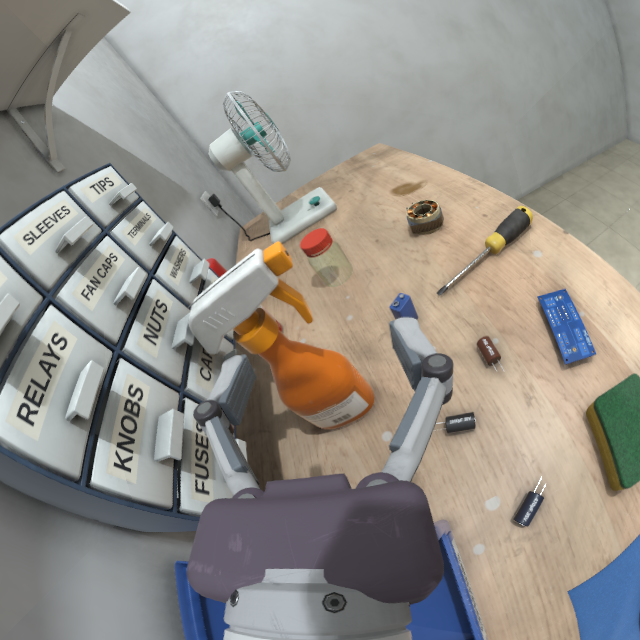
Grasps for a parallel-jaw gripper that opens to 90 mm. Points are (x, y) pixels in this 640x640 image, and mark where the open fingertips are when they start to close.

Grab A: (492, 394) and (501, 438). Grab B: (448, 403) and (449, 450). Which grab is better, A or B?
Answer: B

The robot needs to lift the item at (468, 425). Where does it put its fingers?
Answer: [[458, 407], [463, 443]]

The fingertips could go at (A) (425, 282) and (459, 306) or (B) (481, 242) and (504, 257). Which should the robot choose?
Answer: B

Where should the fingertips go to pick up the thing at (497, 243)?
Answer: [[494, 226], [506, 262]]

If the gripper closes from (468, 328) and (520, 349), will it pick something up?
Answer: No

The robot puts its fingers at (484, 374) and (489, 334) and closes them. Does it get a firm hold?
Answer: Yes

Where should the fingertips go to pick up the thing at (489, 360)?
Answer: [[473, 360], [503, 346]]

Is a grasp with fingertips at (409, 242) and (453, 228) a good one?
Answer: No

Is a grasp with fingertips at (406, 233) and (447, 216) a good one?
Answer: Yes

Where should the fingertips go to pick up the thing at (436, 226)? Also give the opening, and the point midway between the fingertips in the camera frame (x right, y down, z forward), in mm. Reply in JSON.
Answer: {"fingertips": [[404, 227], [448, 214]], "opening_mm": 85, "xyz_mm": [190, -176, 444]}

